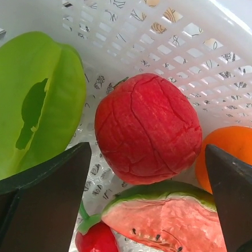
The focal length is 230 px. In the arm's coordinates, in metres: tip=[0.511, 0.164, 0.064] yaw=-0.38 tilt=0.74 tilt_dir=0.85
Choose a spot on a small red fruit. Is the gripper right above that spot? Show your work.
Small red fruit: pixel (93, 242)
Going straight down, the gripper lands at: (146, 149)
Gap right in the picture ~ -0.037 m
Gap up in the picture ~ -0.073 m
Picture right, in the arm's axes = (cos(yaw), sin(yaw)) = (cos(-0.38), sin(-0.38)) = (0.929, -0.371)
Picture up, in the arm's axes = (-sin(yaw), cos(yaw)) = (0.371, 0.929)
Move = gap right * picture right + gap up * picture up = -0.037 * (0.929, -0.371) + (-0.073) * (0.371, 0.929) = (-0.061, -0.054) m
Goal = tip + move = (0.511, 0.164) + (-0.061, -0.054) = (0.450, 0.110) m
Length of the move = sqrt((-0.061)**2 + (-0.054)**2) = 0.081 m
Lined up (within 0.02 m)? 0.081 >= 0.02, so no
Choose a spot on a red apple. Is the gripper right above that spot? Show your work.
Red apple: pixel (146, 127)
Going straight down, the gripper lands at: (146, 149)
Gap right in the picture ~ -0.009 m
Gap up in the picture ~ 0.021 m
Picture right, in the arm's axes = (cos(yaw), sin(yaw)) = (cos(-0.38), sin(-0.38)) = (0.929, -0.371)
Picture up, in the arm's axes = (-sin(yaw), cos(yaw)) = (0.371, 0.929)
Move = gap right * picture right + gap up * picture up = -0.009 * (0.929, -0.371) + 0.021 * (0.371, 0.929) = (-0.001, 0.023) m
Goal = tip + move = (0.511, 0.164) + (-0.001, 0.023) = (0.510, 0.187) m
Length of the move = sqrt((-0.001)**2 + 0.023**2) = 0.023 m
Lined up (within 0.02 m)? 0.023 >= 0.02, so no
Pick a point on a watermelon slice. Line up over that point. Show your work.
Watermelon slice: pixel (168, 218)
Going straight down, the gripper lands at: (146, 149)
Gap right in the picture ~ 0.017 m
Gap up in the picture ~ -0.054 m
Picture right, in the arm's axes = (cos(yaw), sin(yaw)) = (cos(-0.38), sin(-0.38)) = (0.929, -0.371)
Picture up, in the arm's axes = (-sin(yaw), cos(yaw)) = (0.371, 0.929)
Move = gap right * picture right + gap up * picture up = 0.017 * (0.929, -0.371) + (-0.054) * (0.371, 0.929) = (-0.004, -0.056) m
Goal = tip + move = (0.511, 0.164) + (-0.004, -0.056) = (0.507, 0.108) m
Length of the move = sqrt((-0.004)**2 + (-0.056)**2) = 0.056 m
Lined up before moving (within 0.02 m)? 0.056 >= 0.02, so no
